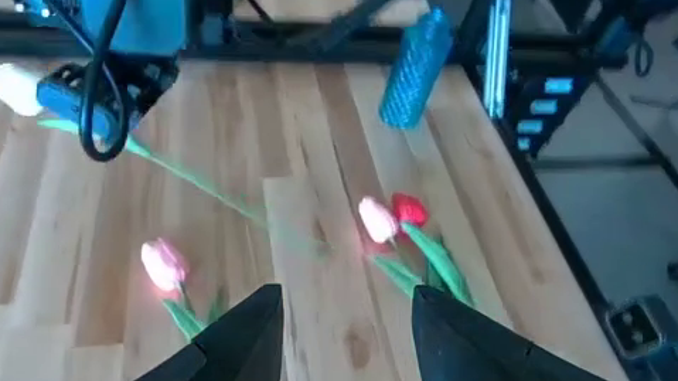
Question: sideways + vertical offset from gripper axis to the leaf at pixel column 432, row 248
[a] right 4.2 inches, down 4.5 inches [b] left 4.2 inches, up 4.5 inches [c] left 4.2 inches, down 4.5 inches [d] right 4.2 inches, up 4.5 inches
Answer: a

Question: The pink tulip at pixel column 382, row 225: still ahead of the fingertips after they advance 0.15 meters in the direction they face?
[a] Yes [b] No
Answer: a

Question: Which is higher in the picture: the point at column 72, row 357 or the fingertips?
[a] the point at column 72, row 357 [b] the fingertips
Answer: b

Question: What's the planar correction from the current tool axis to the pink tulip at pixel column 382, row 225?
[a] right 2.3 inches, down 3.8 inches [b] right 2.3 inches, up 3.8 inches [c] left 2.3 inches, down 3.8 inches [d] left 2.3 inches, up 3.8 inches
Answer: a

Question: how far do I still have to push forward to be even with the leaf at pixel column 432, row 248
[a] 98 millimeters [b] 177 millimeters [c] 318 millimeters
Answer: c

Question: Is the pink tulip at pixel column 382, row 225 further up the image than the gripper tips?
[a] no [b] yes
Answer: b

